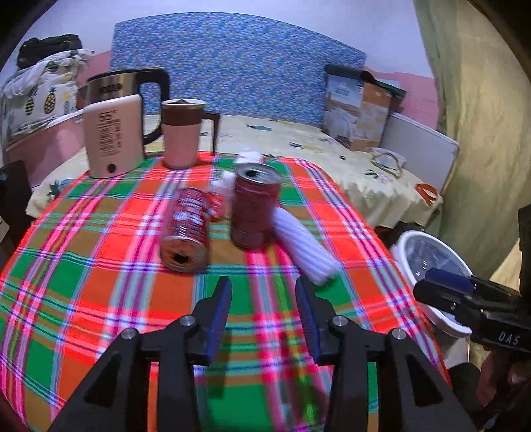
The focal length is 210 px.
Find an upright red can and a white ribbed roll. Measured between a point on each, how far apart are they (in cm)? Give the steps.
Upright red can: pixel (254, 209), depth ≈ 20.5 cm
White ribbed roll: pixel (304, 249), depth ≈ 21.0 cm
Difference across the image ≈ 6.6 cm
Depth difference = 21.0 - 20.5 = 0.5 cm
Distance = √(difference across the image² + depth difference²) = √(6.6² + 0.5²) = 6.6 cm
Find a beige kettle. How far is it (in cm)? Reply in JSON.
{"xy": [113, 133], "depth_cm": 27.9}
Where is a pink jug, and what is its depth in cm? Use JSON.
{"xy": [181, 133], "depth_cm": 33.3}
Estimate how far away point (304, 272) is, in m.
0.209
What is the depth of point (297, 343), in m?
0.155
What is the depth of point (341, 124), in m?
1.216
